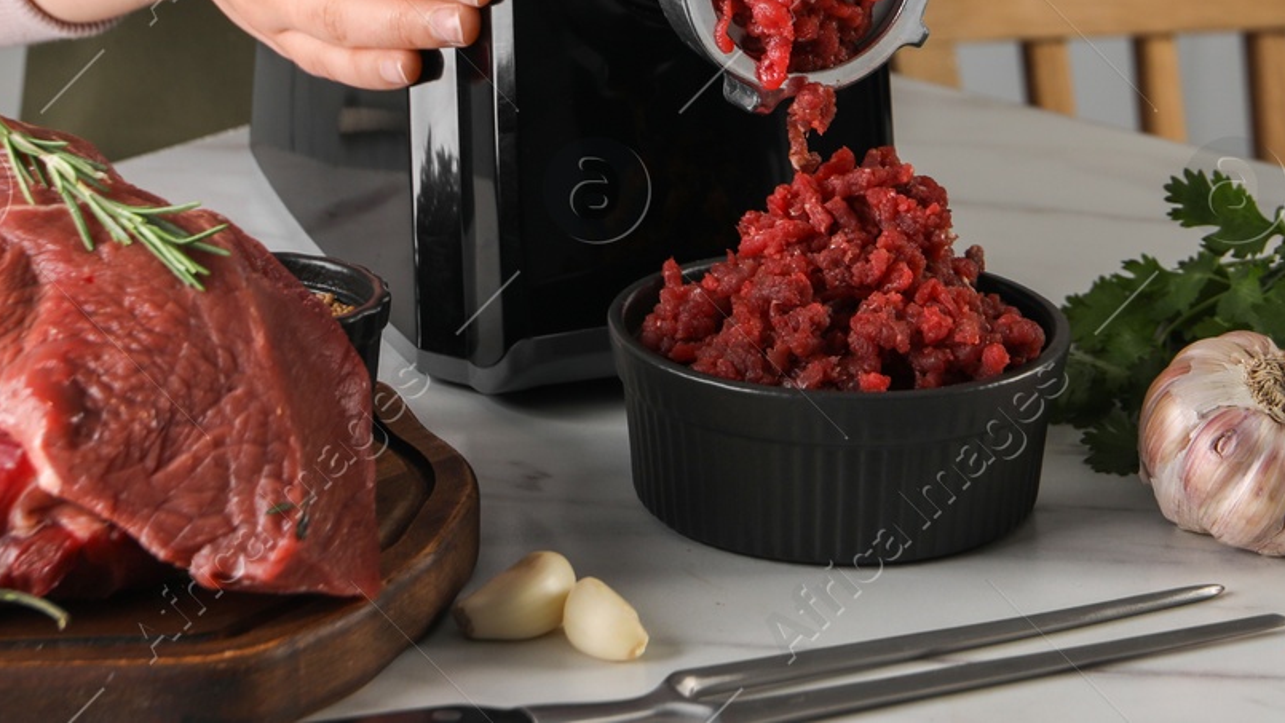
What's the z-distance of the minced meat near <846, 289> from the camera?
Its depth is about 0.993 metres.

Can you tell how far the black ceramic bowl near <838, 450> is from the camera?
0.970 metres or so.

Which object lies further away from the lens, the raw beef cut near <43, 374> or point <427, 308>?
It's point <427, 308>.

Estimate how far from the lens point <837, 331> is.
That's 0.988 metres.

Say whether point <13, 10> is located less than 0.68 metres from the camera that shot this. Yes or no?
no

What distance is there between the raw beef cut near <43, 374> and the black ceramic bowl near <838, 450>?
Looks like 0.205 metres.

